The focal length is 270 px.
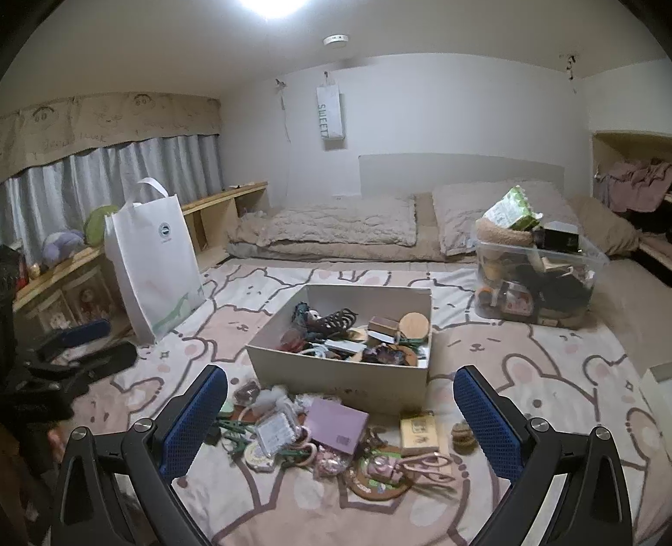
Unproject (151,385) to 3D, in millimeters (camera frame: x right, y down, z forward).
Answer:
(-430, 250, 473)

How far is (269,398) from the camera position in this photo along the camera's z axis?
40.7 centimetres

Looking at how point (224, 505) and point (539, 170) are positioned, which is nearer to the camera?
point (224, 505)

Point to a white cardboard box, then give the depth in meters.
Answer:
(339, 378), 0.393 meters

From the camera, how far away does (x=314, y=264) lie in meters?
1.093

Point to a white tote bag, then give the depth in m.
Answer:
(155, 256), 0.612 m

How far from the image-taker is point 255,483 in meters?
0.289

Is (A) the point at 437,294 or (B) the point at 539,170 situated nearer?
(A) the point at 437,294

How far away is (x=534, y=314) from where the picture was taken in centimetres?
53.9

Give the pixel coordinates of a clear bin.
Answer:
(539, 278)

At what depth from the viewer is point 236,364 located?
0.568 metres

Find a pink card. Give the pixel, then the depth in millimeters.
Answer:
(337, 424), 343 millimeters

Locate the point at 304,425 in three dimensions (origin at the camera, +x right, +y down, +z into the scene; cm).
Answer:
(-5.0, 23.3, 36.0)

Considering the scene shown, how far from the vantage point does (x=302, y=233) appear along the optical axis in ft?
3.651

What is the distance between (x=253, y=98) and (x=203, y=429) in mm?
1737

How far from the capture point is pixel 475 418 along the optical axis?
84 millimetres

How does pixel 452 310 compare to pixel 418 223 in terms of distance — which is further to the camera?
pixel 418 223

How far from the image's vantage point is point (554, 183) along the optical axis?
105.5cm

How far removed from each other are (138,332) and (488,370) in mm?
891

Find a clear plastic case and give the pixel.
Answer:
(276, 430)

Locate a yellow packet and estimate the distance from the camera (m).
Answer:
[420, 430], 0.329 m

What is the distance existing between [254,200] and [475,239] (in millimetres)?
1374

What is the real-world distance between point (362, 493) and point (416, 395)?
0.168 m
